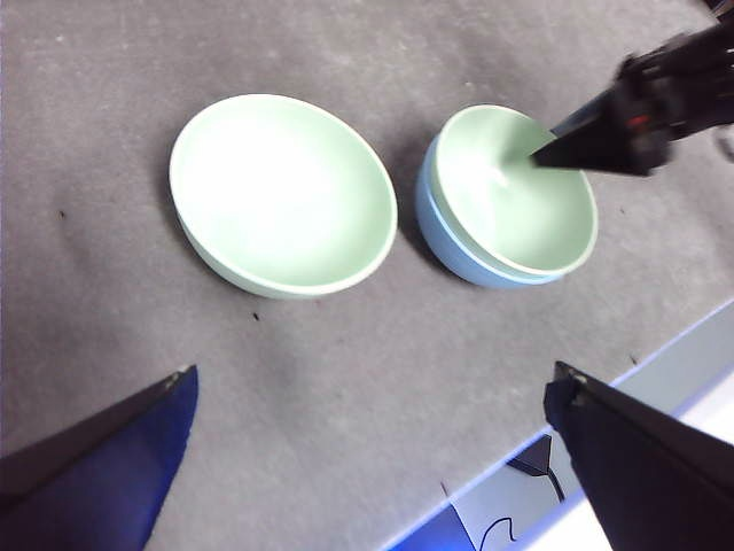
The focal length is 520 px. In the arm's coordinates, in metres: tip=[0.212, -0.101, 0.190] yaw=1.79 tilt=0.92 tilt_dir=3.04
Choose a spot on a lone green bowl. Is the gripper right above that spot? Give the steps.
Lone green bowl: at (281, 189)
Going straight down, the gripper lands at: (249, 478)
Error right in the image ≈ -0.001 m
Error up in the image ≈ 0.185 m
Image right, in the arm's axes = (cos(yaw), sin(yaw)) = (cos(1.79), sin(1.79)) = (-0.217, 0.976)
Image up, in the arm's axes = (-sin(yaw), cos(yaw)) = (-0.976, -0.217)
Move = error right × image right + error up × image up = -0.001 × (-0.217, 0.976) + 0.185 × (-0.976, -0.217) = (-0.180, -0.041) m
Target = tip + move = (0.212, -0.101) + (-0.180, -0.041) = (0.032, -0.142) m
Length of the move = √((-0.180)² + (-0.041)²) = 0.185 m
Lined up (within 0.02 m)? 0.185 ≥ 0.02, so no
